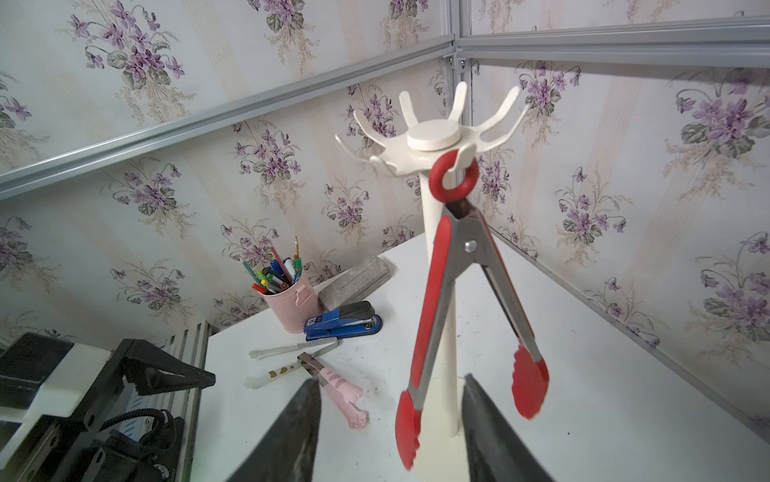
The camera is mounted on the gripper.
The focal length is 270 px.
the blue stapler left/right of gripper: left
